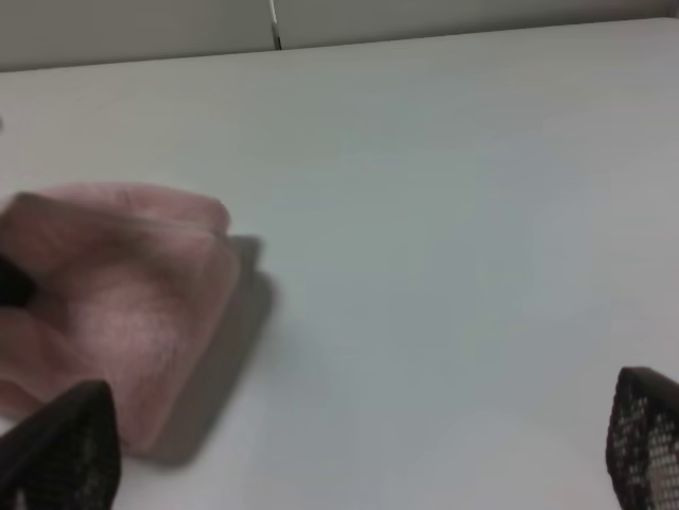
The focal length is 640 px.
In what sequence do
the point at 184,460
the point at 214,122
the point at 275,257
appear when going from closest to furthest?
the point at 184,460 → the point at 275,257 → the point at 214,122

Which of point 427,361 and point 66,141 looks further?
point 66,141

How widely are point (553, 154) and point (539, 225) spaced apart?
7.7cm

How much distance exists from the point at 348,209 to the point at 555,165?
146mm

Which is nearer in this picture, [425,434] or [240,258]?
[425,434]

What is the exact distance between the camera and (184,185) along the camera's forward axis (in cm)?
46.4

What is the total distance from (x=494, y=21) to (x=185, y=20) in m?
0.284

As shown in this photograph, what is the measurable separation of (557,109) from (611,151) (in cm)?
6.0

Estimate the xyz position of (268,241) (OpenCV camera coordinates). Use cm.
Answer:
(-4.6, -0.9, 41.2)

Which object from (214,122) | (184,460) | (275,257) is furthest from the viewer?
(214,122)

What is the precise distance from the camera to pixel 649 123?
47.1 cm

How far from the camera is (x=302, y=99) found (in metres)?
0.531

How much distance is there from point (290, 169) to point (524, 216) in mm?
167

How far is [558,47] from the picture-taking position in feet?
1.809

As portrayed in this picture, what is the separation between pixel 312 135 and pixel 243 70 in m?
0.125

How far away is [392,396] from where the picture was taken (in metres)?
0.321

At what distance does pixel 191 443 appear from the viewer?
313 millimetres

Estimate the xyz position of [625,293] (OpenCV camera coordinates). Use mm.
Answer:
(156, 21, 359)

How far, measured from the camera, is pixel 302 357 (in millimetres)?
343

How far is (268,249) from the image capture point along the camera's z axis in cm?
40.8

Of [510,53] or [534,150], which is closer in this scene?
[534,150]

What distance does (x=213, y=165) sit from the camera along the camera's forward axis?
0.479 metres

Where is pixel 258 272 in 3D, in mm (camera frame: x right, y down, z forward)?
(-50, 10, 393)
